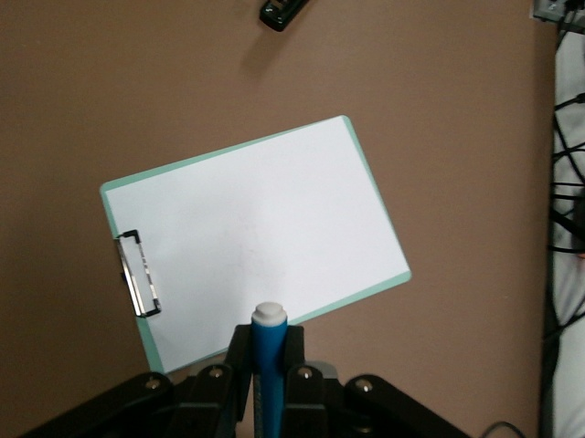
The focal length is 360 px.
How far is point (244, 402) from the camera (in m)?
0.136
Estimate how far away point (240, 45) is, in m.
0.457
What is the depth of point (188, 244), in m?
0.397
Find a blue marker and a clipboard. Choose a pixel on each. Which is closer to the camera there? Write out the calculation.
Blue marker: pixel (269, 317), depth ≈ 14.8 cm
Clipboard: pixel (277, 218), depth ≈ 41.6 cm
Compare the depths: 14.8 < 41.6
Answer: blue marker
